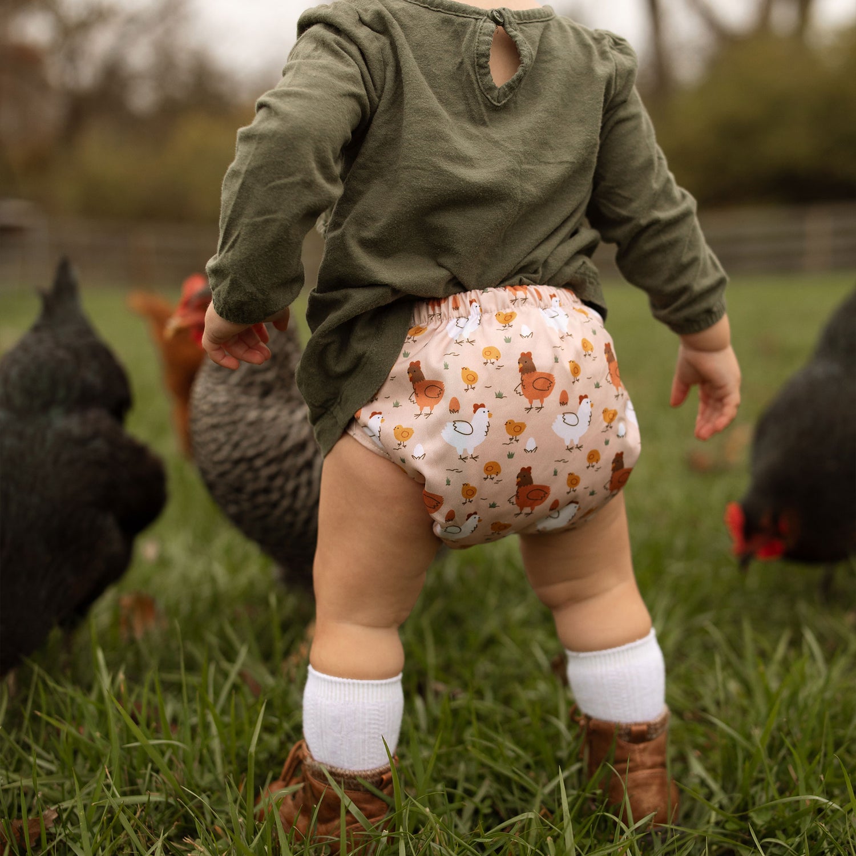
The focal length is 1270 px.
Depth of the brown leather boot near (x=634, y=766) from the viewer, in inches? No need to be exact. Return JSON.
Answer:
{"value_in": 40}
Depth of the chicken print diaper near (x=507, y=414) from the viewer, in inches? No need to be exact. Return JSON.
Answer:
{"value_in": 35}
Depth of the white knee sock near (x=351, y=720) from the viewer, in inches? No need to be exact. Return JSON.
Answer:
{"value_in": 37}
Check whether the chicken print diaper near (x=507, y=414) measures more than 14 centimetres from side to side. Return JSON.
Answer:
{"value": true}
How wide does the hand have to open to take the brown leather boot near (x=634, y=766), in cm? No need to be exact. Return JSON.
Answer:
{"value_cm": 6}
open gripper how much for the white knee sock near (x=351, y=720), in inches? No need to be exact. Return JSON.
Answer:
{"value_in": 3}
